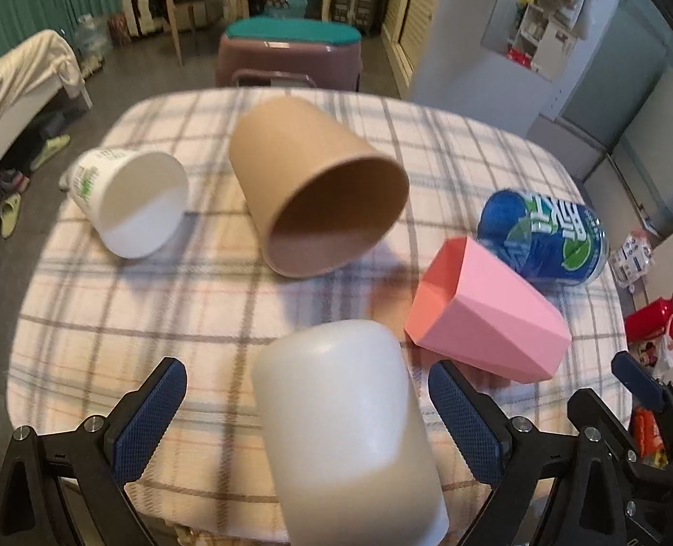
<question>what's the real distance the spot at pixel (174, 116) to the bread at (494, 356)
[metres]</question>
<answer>not in frame</answer>
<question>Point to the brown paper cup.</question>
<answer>(317, 188)</answer>
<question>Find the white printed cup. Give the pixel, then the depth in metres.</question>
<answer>(133, 203), 0.148 m</answer>
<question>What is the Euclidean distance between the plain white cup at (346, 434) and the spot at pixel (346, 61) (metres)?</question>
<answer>0.665 m</answer>
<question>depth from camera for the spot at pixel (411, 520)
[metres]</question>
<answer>0.079 m</answer>
